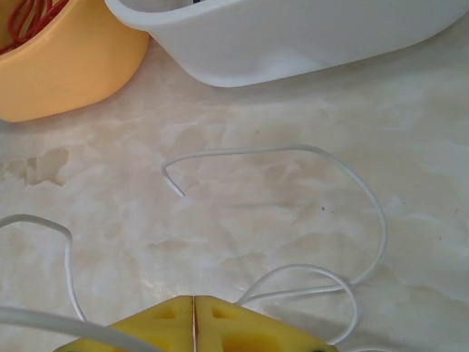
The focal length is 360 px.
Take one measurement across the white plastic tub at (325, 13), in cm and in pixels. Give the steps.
Real span: about 12.9 cm
Opposite edges: (123, 22), (453, 22)
Apparent span = 453 - 123 = 330 px
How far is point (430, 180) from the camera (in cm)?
13.0
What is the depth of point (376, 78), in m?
0.153
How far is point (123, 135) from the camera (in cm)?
21.2
